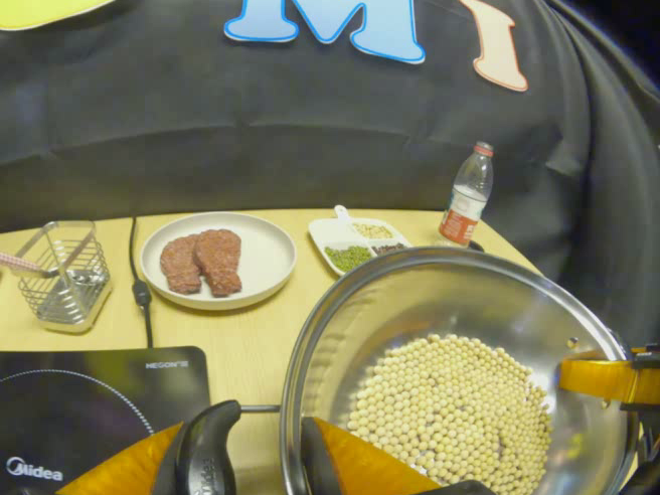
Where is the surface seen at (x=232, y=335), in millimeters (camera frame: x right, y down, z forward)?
(-105, 111, 330)

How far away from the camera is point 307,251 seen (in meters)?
0.501

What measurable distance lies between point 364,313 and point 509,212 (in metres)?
0.776

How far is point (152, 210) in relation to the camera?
0.525 m

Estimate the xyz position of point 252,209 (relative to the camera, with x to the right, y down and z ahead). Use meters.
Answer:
(-0.146, -0.084, 0.599)

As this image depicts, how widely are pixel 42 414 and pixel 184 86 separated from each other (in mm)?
535

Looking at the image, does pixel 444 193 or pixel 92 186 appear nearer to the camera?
pixel 92 186

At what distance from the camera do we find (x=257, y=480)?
184mm

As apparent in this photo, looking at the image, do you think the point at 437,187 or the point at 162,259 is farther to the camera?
the point at 437,187

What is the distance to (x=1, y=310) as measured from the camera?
0.852 ft

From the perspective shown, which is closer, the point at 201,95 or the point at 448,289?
the point at 448,289

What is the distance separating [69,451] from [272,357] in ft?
0.736

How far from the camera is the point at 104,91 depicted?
14.36 inches

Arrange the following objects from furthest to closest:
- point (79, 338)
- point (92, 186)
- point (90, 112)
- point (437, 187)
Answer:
1. point (437, 187)
2. point (92, 186)
3. point (90, 112)
4. point (79, 338)

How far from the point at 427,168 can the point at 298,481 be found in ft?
2.198

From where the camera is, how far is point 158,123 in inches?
17.35

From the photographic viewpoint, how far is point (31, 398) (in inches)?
5.87

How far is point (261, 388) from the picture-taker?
0.277 m

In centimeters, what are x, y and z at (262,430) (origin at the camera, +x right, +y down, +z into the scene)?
(-4.8, 17.3, 22.5)

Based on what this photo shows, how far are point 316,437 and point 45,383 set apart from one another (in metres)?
0.245

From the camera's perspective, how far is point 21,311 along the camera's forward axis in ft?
0.895

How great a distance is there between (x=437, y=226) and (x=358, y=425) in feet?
1.838

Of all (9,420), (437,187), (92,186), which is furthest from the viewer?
(437,187)
